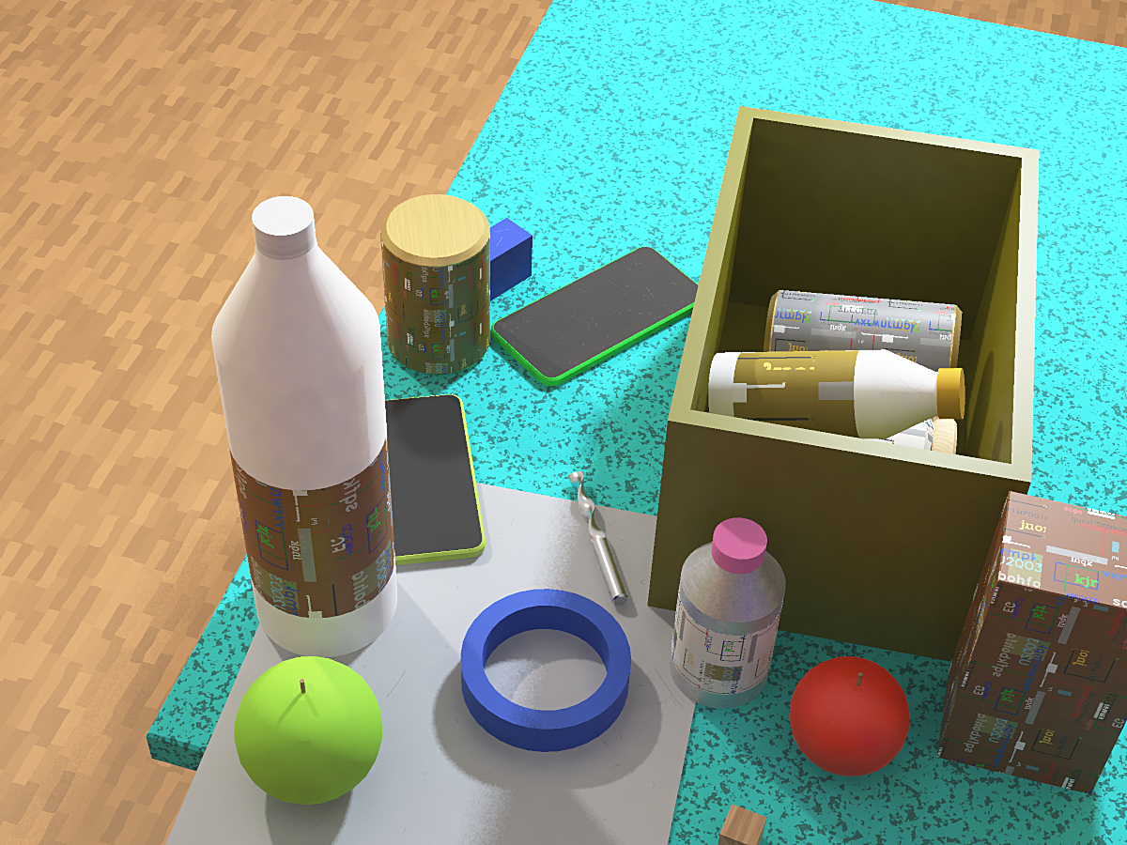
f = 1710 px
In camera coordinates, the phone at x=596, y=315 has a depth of 1.24 m.
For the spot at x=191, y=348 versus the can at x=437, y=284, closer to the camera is the can at x=437, y=284.
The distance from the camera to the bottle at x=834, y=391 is 1.00 m.
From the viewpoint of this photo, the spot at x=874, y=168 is 1.15 m away.
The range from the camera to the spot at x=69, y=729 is 1.94 m.
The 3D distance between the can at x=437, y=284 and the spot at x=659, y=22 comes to 0.49 m.
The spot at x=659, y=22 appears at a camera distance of 1.52 m.
